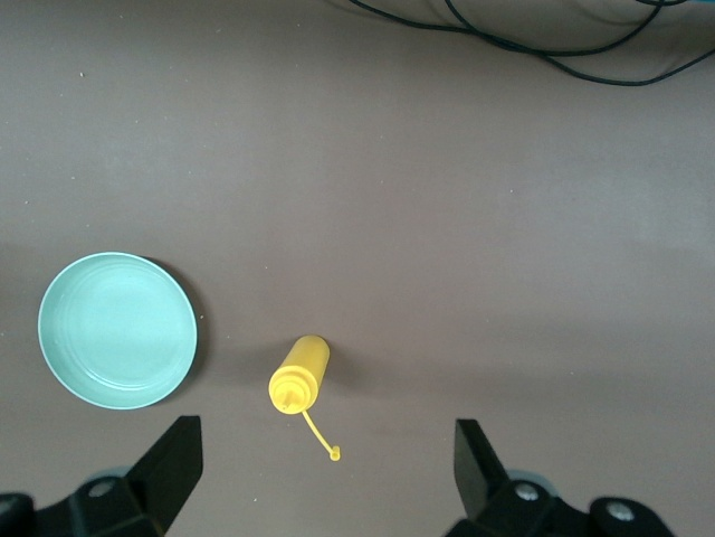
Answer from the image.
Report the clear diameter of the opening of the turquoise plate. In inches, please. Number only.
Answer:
7
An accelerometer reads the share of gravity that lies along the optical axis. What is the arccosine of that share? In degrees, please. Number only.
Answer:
6
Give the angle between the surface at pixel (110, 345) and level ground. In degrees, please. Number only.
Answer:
1
